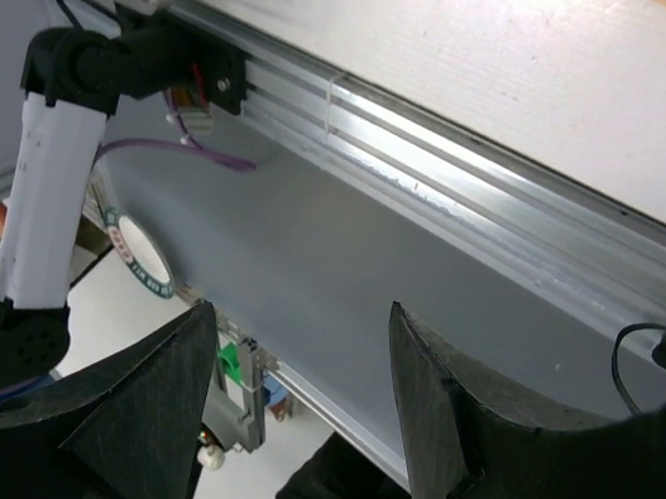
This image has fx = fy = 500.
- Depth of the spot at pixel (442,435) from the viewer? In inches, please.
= 3.2
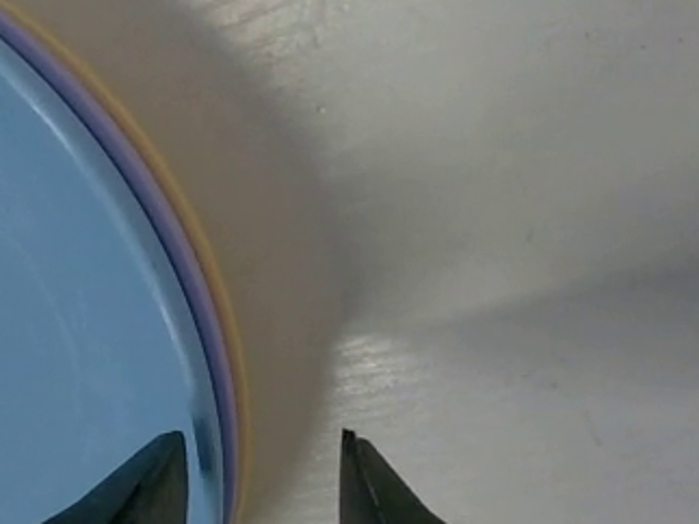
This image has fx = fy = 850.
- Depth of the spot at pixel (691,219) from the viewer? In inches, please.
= 7.0
